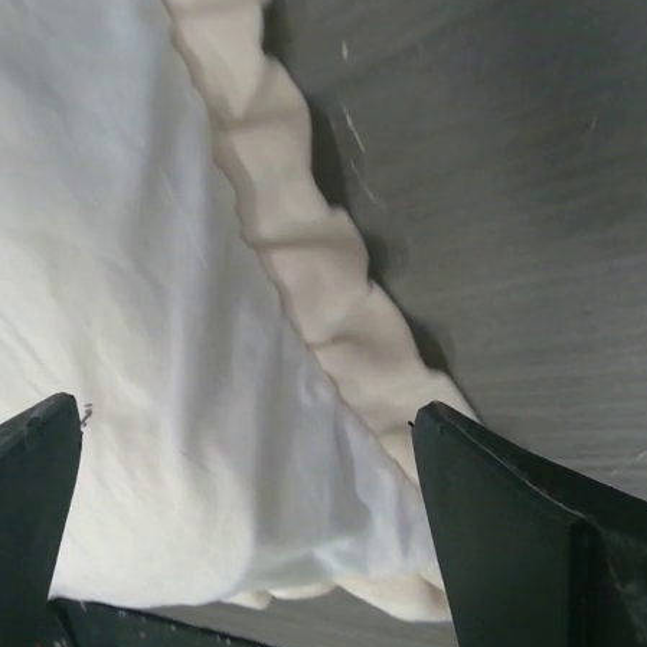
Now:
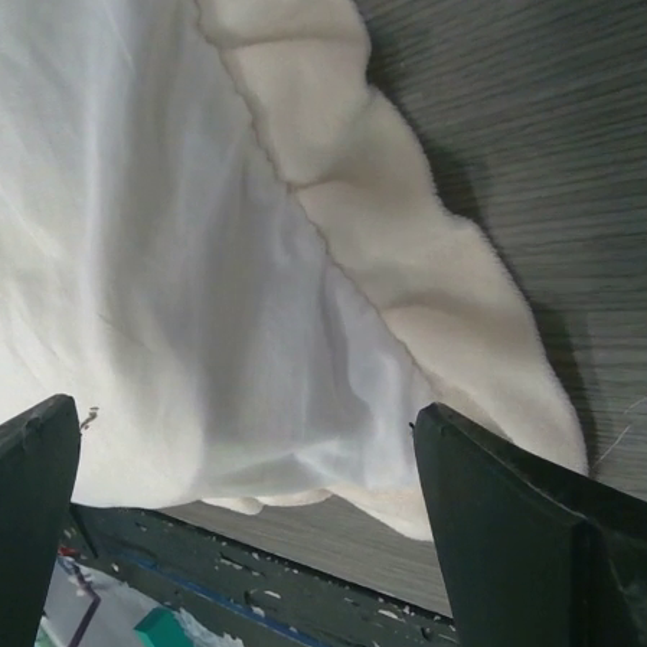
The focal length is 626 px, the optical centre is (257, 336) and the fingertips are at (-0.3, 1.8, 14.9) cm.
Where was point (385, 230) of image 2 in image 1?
[379, 378]
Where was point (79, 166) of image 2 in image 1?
[166, 340]
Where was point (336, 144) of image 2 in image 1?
[342, 317]
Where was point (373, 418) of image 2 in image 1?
[374, 519]
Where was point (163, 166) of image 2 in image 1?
[224, 338]
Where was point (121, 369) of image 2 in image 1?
[191, 490]
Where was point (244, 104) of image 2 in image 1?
[274, 288]
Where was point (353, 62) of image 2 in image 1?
[354, 263]
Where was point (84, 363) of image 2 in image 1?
[160, 486]
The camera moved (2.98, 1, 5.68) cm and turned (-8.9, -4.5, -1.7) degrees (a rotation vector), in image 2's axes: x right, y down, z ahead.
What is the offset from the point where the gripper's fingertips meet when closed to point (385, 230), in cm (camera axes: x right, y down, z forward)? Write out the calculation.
In image 1: (379, 378)
Lens distortion: small
With the camera's turn undone = (379, 378) rotated by (8.9, 4.5, 1.7) degrees = (431, 285)
Parallax in y = 285 - 230 = 55 px
Pixels from centre = 285 - 336 = -51 px
Depth = (focal length * move down - pixels from centre * move ahead) / parallax = (626 * 1 - (-51) * 5.68) / 55 = (626 - (-289.68)) / 55 = 915.68 / 55 = 16.6 cm
Right of the camera = (x - centre x) * depth / focal length = (385 - 257) * 16.6 / 626 = 3.4 cm
Down from the camera = (y - centre y) * depth / focal length = (230 - 336) * 16.6 / 626 = -2.8 cm
Offset = (right, down, depth) - fingertips = (3.4, -2.8, 16.6) - (-0.3, 1.8, 14.9) = (3.7, -4.6, 1.7) cm
Is that point where the fingertips would close? no
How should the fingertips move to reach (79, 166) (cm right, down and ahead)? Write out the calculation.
In image 1: (166, 340)
Lens distortion: small
With the camera's turn undone = (166, 340) rotated by (8.9, 4.5, 1.7) degrees = (216, 240)
Parallax in x = 216 - 79 = 137 px
Pixels from centre = 216 - 257 = -41 px
Depth = (focal length * move right - pixels from centre * move ahead) / parallax = (626 * 2.98 - (-41) * 5.68) / 137 = (1865.48 - (-232.88)) / 137 = 2098.36 / 137 = 15.3 cm
Right of the camera = (x - centre x) * depth / focal length = (79 - 257) * 15.3 / 626 = -4.4 cm
Down from the camera = (y - centre y) * depth / focal length = (166 - 336) * 15.3 / 626 = -4.2 cm
Offset = (right, down, depth) - fingertips = (-4.4, -4.2, 15.3) - (-0.3, 1.8, 14.9) = (-4.1, -6.0, 0.4) cm
Is that point where the fingertips would close? no
